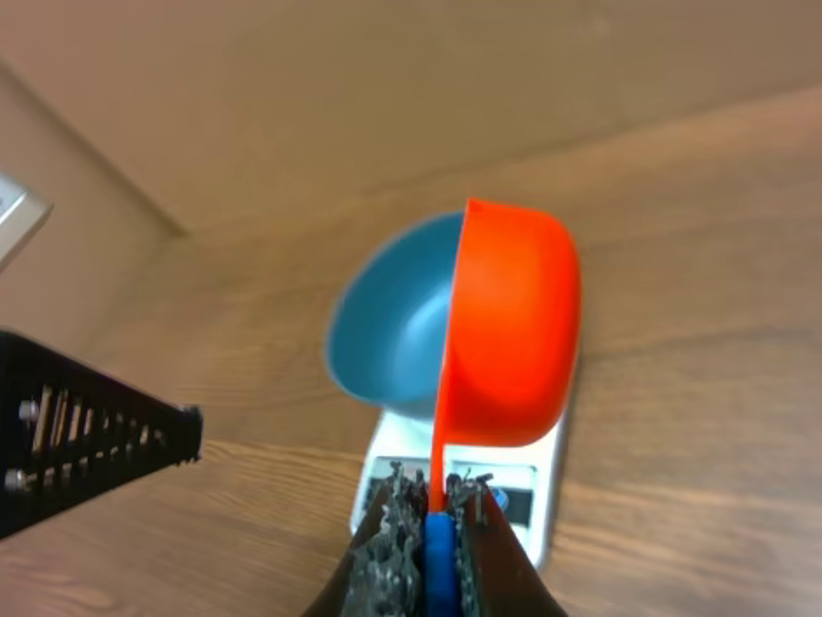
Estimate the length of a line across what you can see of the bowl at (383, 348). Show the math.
True size ~ 13.8 cm
Edges: (376, 404), (401, 234)
Size in pixels = sqrt((401 - 376)**2 + (404 - 234)**2) = 172 px
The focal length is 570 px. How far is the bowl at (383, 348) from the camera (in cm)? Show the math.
Depth = focal length * true size / size in pixels = 570 * 13.8 / 172 = 45.7 cm
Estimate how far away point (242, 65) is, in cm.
66.9
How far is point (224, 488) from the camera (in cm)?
54.4
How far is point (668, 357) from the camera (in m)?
0.395
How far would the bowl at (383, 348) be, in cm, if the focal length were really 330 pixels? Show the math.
Depth = focal length * true size / size in pixels = 330 * 13.8 / 172 = 26.5 cm
